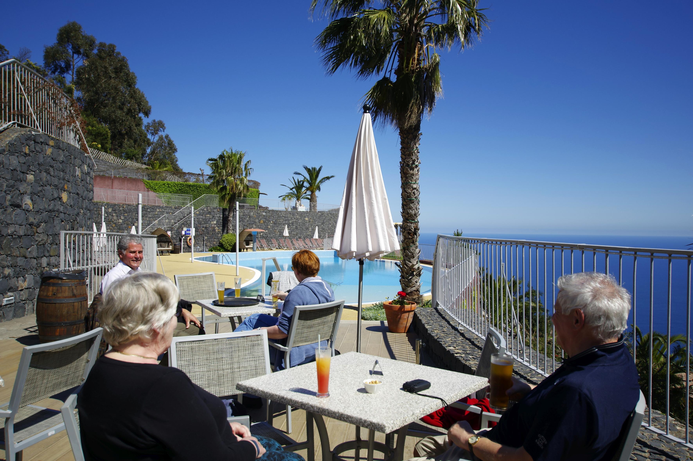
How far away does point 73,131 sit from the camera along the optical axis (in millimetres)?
8172

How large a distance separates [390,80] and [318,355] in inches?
217

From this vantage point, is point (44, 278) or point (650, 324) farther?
point (44, 278)

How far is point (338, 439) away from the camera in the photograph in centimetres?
259

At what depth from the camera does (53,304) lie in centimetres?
408

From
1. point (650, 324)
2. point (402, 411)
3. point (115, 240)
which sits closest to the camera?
point (402, 411)

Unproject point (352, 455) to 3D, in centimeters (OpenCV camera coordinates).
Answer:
(4, 135, 245)

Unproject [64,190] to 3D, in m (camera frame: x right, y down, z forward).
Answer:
(-5.03, -0.71, 7.28)

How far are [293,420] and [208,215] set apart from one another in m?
22.3

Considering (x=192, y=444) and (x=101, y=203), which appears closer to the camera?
(x=192, y=444)

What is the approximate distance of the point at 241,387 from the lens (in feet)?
5.95

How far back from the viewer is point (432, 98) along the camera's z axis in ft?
20.7

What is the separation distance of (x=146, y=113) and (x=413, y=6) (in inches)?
1326

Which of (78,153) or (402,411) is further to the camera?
(78,153)

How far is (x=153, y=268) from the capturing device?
21.6ft

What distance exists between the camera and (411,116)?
615cm

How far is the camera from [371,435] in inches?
75.0

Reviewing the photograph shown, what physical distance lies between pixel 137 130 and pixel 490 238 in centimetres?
3609

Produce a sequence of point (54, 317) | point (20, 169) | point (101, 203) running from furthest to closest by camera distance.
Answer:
point (101, 203) > point (20, 169) > point (54, 317)

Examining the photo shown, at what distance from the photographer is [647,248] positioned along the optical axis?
6.52 ft

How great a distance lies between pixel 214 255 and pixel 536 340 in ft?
60.9

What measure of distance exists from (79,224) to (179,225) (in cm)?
1477

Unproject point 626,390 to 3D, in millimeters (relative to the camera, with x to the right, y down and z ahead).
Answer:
(837, 478, 1219)
